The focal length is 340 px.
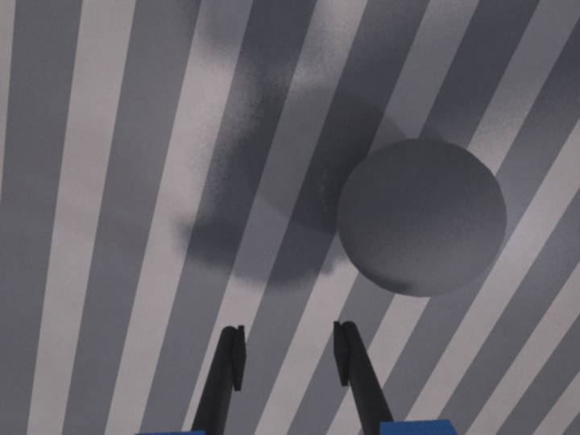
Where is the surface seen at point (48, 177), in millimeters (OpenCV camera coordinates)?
(-118, -20, 168)

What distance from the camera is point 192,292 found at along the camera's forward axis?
0.192 m

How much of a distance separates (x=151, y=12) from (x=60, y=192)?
0.097m

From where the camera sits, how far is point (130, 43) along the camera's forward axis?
0.494 ft

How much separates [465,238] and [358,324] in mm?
107

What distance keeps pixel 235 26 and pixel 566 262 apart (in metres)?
0.217

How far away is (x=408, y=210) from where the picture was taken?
0.383 feet

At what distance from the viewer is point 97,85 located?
0.510 feet

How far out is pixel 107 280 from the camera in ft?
0.615

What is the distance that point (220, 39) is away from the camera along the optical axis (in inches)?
5.97

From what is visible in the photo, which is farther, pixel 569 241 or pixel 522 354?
pixel 522 354

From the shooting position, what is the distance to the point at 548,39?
6.19 inches

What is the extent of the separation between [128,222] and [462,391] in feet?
0.760

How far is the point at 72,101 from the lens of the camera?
0.157 m

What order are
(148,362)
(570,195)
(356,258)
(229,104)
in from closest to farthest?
(356,258) → (229,104) → (570,195) → (148,362)

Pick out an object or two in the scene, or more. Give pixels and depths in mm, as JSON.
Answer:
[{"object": "ball", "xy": [421, 217], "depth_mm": 115}]

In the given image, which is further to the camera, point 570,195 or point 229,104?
point 570,195

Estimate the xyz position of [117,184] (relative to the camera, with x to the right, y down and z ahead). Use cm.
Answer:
(-8.6, -1.7, 17.0)
